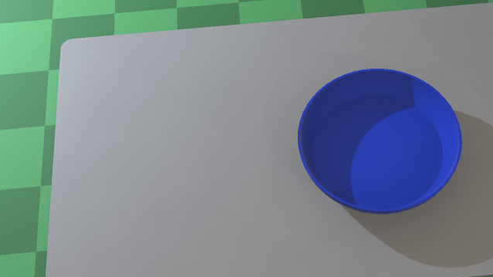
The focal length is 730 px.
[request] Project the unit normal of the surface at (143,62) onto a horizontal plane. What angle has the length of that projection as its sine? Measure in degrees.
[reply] About 0 degrees.
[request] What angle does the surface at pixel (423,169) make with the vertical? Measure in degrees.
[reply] About 90 degrees.
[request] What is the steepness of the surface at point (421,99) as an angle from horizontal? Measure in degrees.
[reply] About 62 degrees.
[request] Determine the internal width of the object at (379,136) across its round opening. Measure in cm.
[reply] About 11 cm.
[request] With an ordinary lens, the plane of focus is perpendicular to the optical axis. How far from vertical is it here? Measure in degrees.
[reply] About 60 degrees.
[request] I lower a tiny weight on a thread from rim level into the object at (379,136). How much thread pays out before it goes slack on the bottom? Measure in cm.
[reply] About 2 cm.
